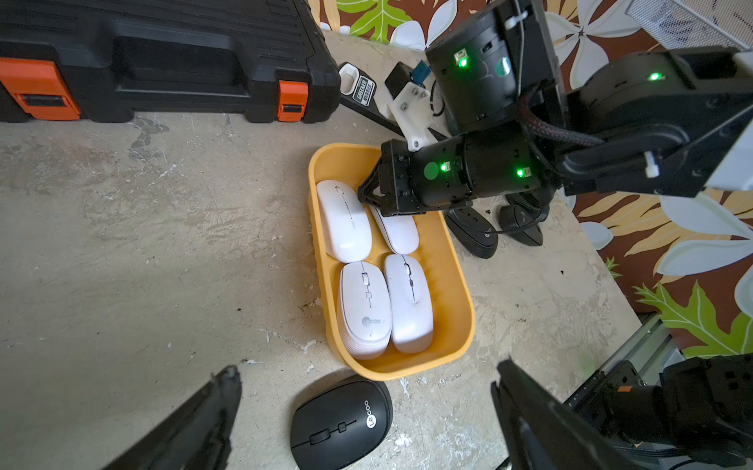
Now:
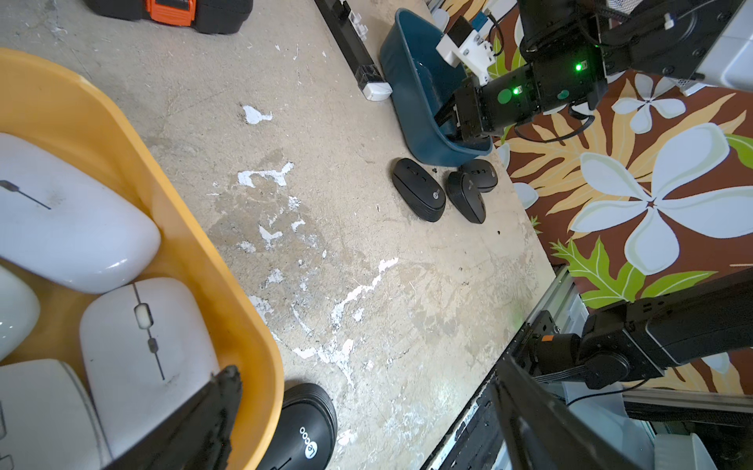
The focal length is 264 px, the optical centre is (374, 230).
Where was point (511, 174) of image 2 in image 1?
[577, 214]
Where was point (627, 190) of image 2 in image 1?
[726, 228]
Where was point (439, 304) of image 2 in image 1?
[493, 337]
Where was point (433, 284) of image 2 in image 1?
[487, 317]
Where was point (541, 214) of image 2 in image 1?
[619, 256]
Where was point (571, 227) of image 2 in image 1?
[657, 269]
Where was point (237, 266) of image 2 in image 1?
hidden
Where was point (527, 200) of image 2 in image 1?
[599, 241]
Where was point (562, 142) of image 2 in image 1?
hidden
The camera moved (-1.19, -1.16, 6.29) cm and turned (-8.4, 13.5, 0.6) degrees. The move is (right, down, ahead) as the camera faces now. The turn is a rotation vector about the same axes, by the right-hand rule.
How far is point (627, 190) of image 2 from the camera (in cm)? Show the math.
Same point in image 1: (726, 228)
Lens distortion: small
Without the rotation = (726, 228) rotated by (8.4, -13.5, -0.6) degrees = (595, 191)
Disparity in x = 595 - 627 = -32 px
Pixels from centre = 595 - 374 = 221 px
Depth = (focal length * move right - pixels from centre * move ahead) / disparity = (264 * (-1.19) - 221 * 6.29) / (-32) = (-314.16 - 1390.09) / (-32) = -1704.25 / (-32) = 53.3 cm
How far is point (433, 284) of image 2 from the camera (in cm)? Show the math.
Same point in image 1: (487, 317)
Lens distortion: small
Without the rotation = (487, 317) rotated by (8.4, -13.5, -0.6) degrees = (417, 271)
Disparity in x = 417 - 433 = -16 px
Pixels from centre = 417 - 374 = 43 px
Depth = (focal length * move right - pixels from centre * move ahead) / disparity = (264 * (-1.19) - 43 * 6.29) / (-16) = (-314.16 - 270.47) / (-16) = -584.63 / (-16) = 36.5 cm
